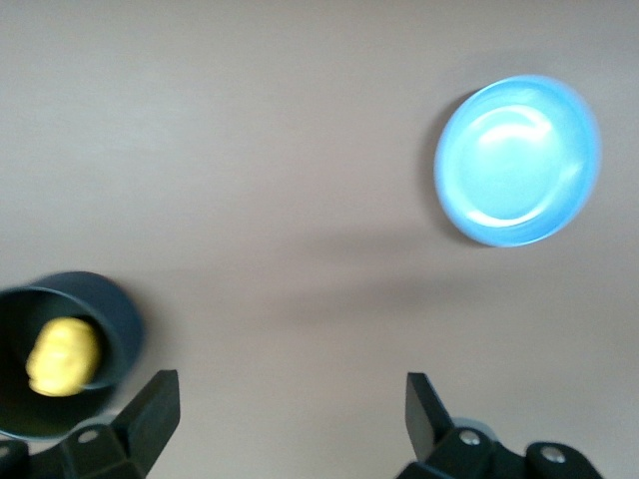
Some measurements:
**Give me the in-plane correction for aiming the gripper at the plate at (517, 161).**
right 25.6cm; up 12.2cm

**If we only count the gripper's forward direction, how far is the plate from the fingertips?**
approximately 32.5cm

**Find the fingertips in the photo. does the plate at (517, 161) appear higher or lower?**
higher

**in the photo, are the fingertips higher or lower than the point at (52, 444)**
higher

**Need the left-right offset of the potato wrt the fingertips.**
left 26.1cm

